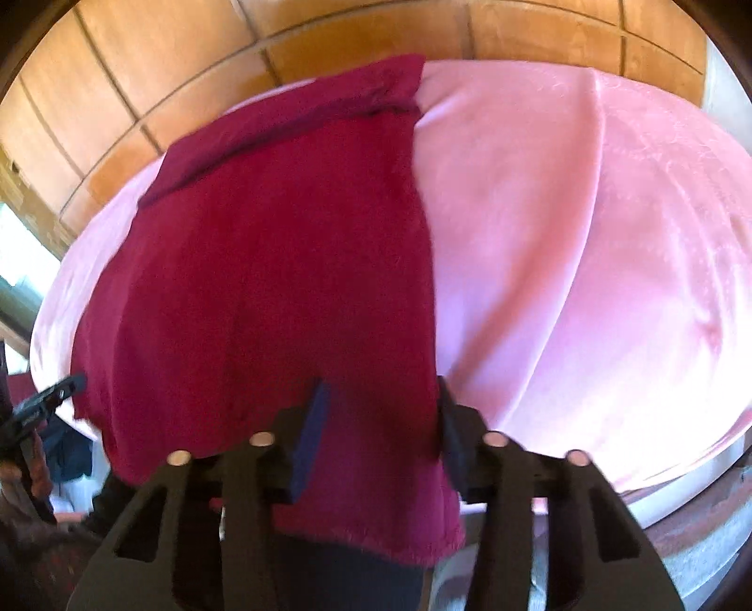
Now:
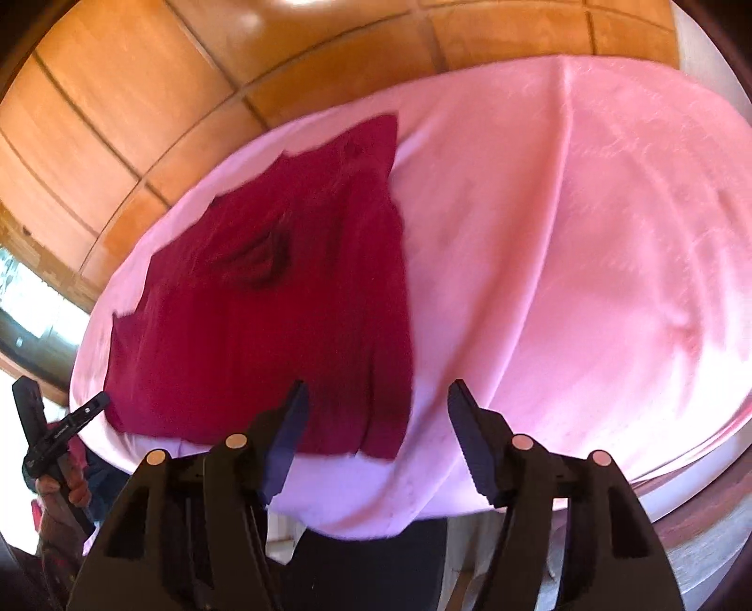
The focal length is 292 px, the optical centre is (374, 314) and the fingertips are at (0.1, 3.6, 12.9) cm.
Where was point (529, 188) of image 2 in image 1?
[569, 164]
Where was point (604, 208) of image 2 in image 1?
[637, 199]
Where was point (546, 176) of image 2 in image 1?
[582, 158]
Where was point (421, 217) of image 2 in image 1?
[453, 173]
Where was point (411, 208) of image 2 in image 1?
[440, 162]
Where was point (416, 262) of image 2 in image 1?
[448, 212]
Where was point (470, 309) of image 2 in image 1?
[511, 272]
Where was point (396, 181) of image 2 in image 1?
[424, 137]
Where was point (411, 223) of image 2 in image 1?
[441, 176]
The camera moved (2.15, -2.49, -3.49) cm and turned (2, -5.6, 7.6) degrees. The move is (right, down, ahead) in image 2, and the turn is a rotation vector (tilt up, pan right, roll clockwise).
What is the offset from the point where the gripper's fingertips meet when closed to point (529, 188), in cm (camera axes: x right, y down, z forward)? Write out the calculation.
Same point in image 1: (569, 164)
Lens distortion: too large to triangulate
Depth ≈ 17.8 cm
Right of the camera ≈ 11.4 cm
Down from the camera ≈ -9.3 cm
From the fingertips = (right, down, depth) - fingertips = (11.4, -9.3, 17.8) - (0.1, 3.6, 12.9) = (11.3, -12.9, 4.9) cm
Between the fingers? no
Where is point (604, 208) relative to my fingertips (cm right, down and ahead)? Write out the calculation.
Same point in image 1: (637, 199)
Lens distortion: too large to triangulate
Depth ≈ 15.3 cm
Right of the camera ≈ 16.8 cm
Down from the camera ≈ -7.7 cm
From the fingertips = (right, down, depth) - fingertips = (16.8, -7.7, 15.3) - (0.1, 3.6, 12.9) = (16.7, -11.3, 2.4) cm
Between the fingers? no
